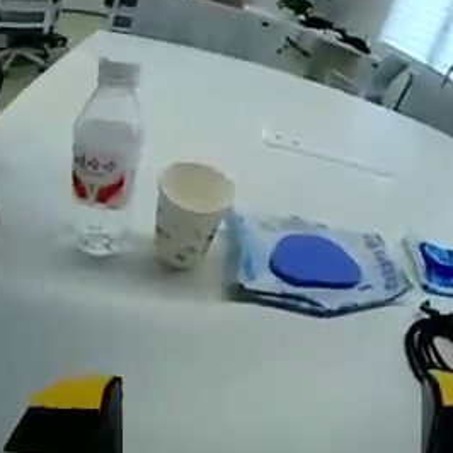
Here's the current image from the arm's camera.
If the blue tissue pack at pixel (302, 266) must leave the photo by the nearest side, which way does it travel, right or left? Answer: right
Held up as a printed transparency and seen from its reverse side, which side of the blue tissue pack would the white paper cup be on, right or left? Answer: right
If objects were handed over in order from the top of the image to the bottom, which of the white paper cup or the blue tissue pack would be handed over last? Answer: the blue tissue pack
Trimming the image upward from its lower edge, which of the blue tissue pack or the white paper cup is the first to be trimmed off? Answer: the blue tissue pack
